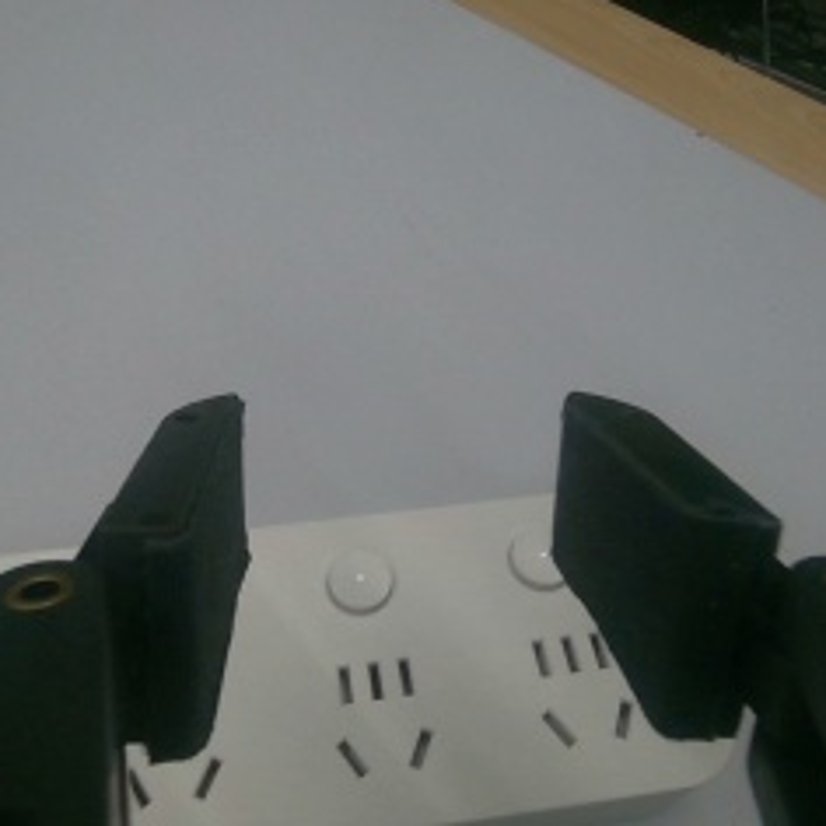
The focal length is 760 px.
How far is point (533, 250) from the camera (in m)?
0.27
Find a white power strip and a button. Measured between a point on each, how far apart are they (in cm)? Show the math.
White power strip: pixel (428, 708), depth ~ 15.2 cm
Button: pixel (362, 572), depth ~ 16.8 cm
Offset in the image plane ~ 2.7 cm
Depth offset = 16.8 - 15.2 = 1.6 cm
Total distance = sqrt(offset in the image plane**2 + depth offset**2) = sqrt(2.7**2 + 1.6**2) = 3.1 cm
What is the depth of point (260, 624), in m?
0.16
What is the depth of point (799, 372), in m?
0.24
